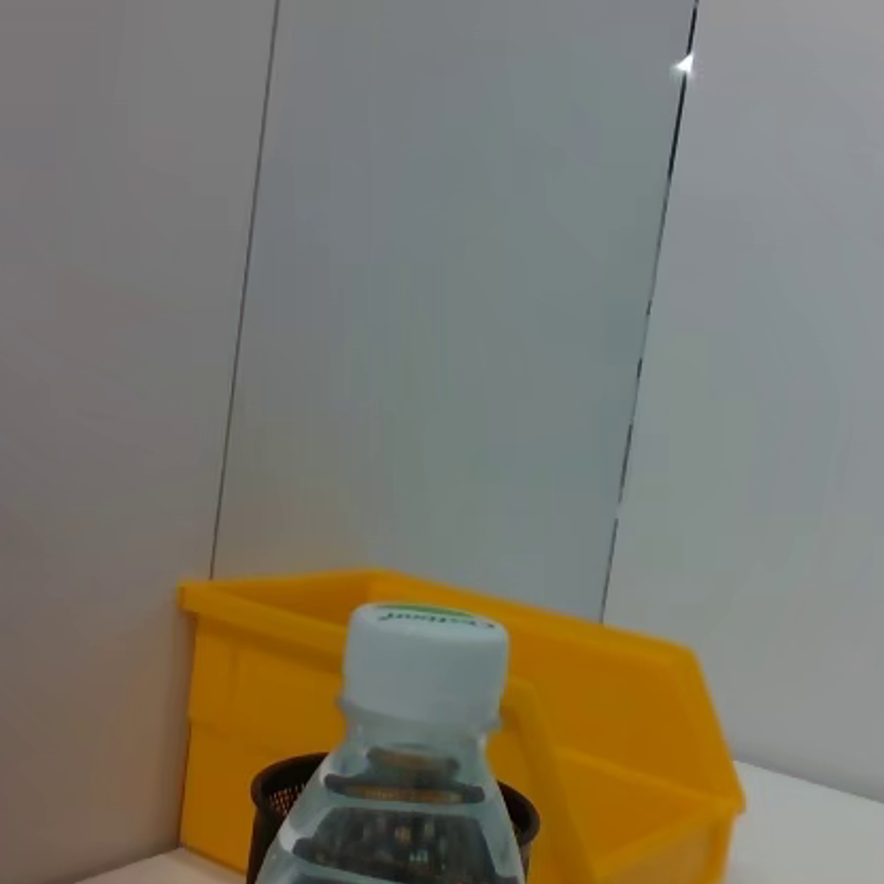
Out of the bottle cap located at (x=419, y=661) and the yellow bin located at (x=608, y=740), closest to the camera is the bottle cap.
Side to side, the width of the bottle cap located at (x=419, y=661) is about 0.030 meters.
